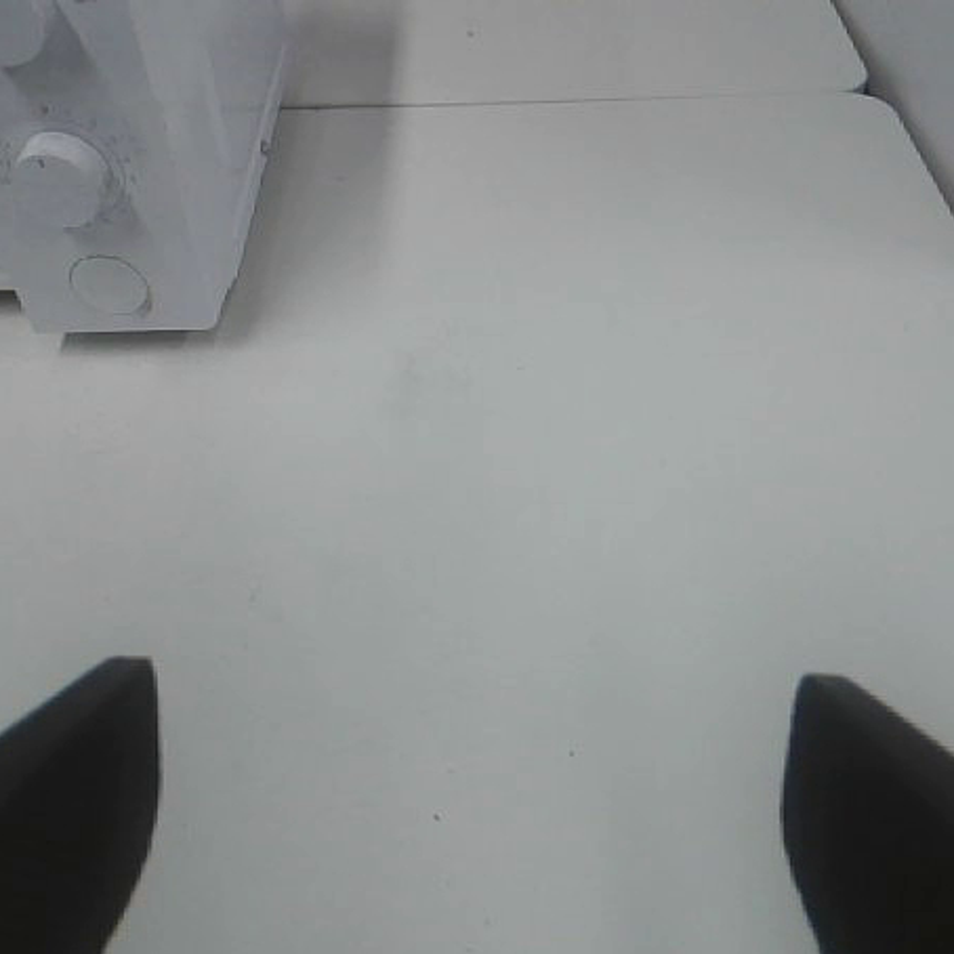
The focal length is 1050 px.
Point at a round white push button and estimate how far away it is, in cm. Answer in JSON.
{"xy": [101, 282], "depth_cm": 50.4}
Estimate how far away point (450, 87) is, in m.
0.70
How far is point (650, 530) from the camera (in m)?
0.45
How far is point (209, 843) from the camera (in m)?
0.36
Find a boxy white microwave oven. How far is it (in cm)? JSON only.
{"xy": [59, 152], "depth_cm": 44.0}
